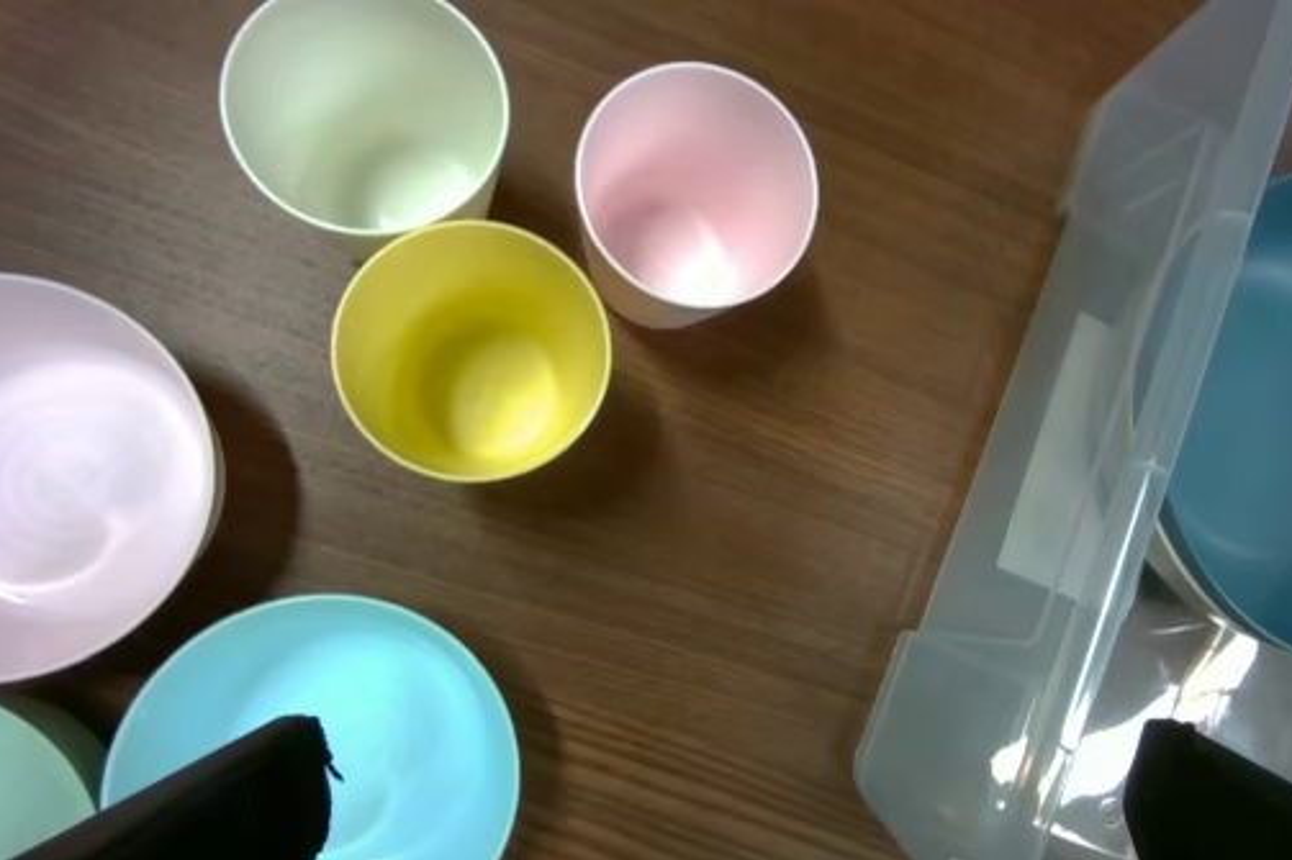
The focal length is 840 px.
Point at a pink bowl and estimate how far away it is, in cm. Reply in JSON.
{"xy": [39, 476], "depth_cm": 28.0}
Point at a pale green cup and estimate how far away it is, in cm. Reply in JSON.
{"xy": [363, 109], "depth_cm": 29.1}
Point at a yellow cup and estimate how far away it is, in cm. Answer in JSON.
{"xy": [468, 347], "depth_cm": 31.4}
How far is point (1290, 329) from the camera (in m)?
0.376
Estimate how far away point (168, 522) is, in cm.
28.7
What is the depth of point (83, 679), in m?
0.282
